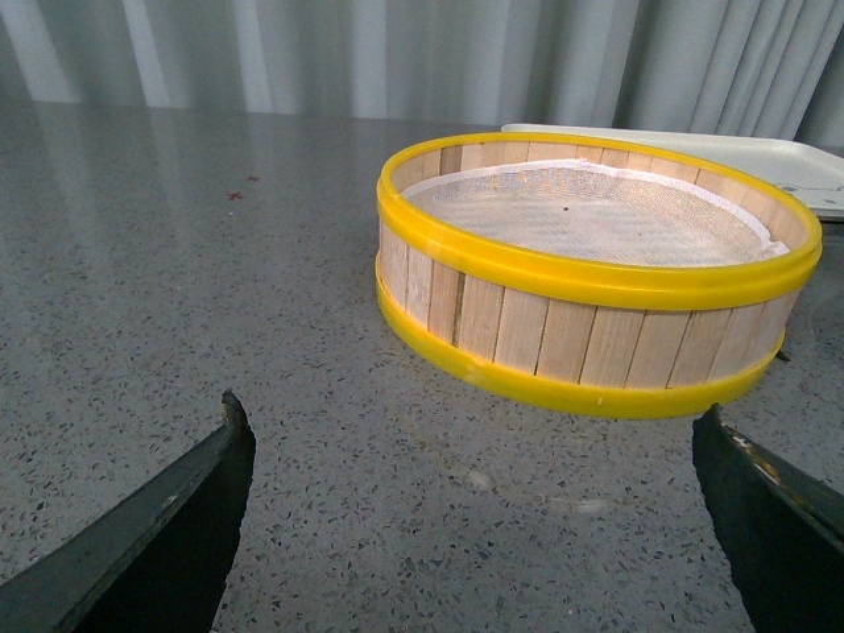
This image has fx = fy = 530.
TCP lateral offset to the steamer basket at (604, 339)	0.06 meters right.
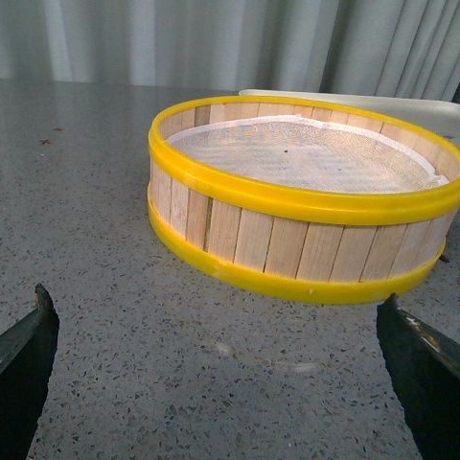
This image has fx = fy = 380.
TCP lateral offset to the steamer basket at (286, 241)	0.05 meters right.
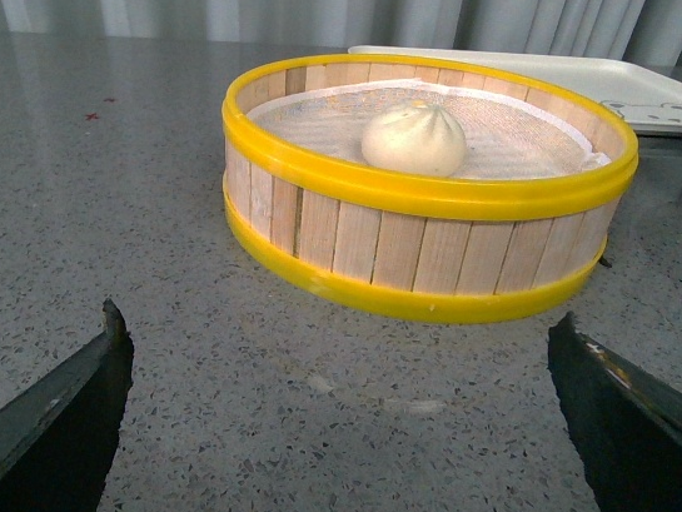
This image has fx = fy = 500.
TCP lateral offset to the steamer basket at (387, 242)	0.03 meters right.
